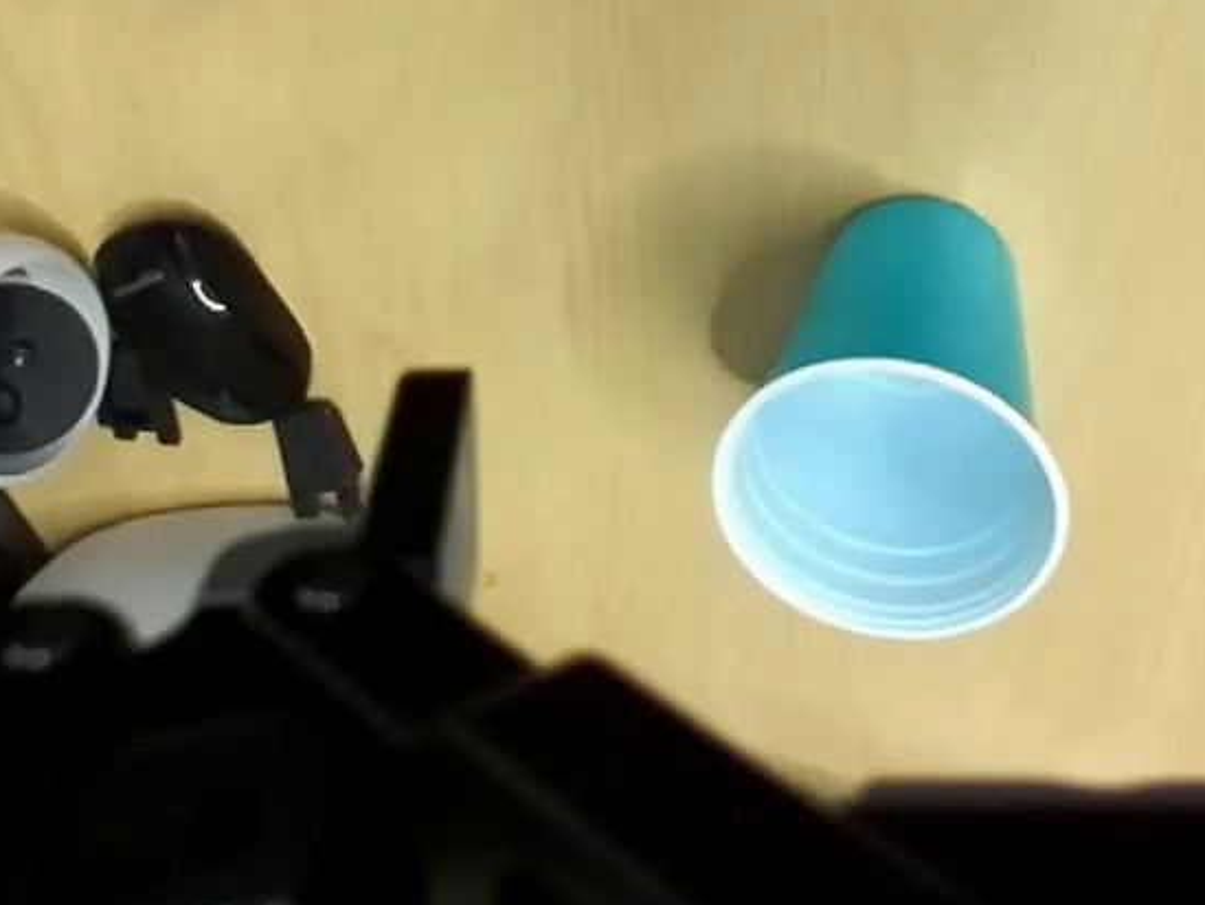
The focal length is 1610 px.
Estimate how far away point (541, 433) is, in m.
0.607
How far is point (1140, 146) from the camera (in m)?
0.496
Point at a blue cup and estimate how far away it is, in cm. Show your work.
Position in the image: (885, 466)
Edge pixels: (831, 246), (923, 636)
Size in the image = √((923 − 831)² + (636 − 246)²) = 401 px
True size ≈ 12.0 cm
Distance = focal length × true size / size in the image = 1610 × 12.0 / 401 = 48.2 cm
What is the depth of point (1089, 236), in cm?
51.6
